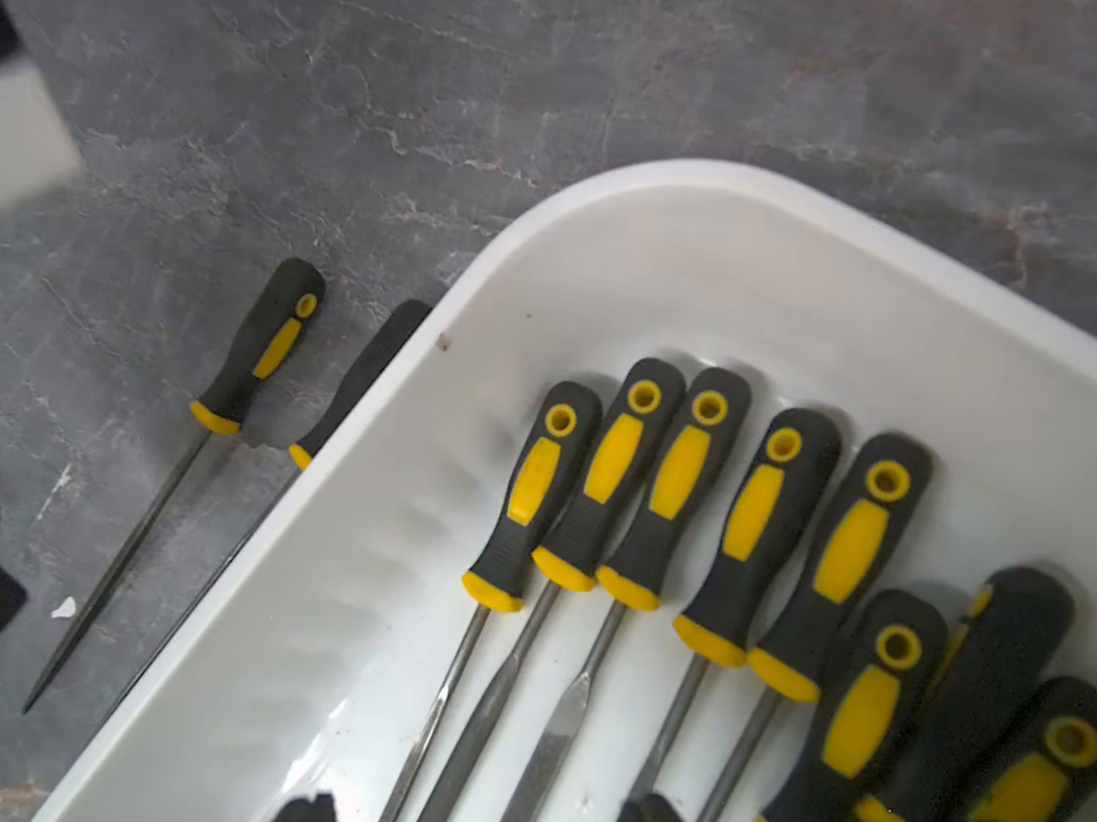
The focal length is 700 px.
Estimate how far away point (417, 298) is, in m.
0.24
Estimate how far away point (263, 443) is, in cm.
24.1
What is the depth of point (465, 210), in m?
0.24
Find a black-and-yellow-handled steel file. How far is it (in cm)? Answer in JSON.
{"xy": [289, 300], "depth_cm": 23.1}
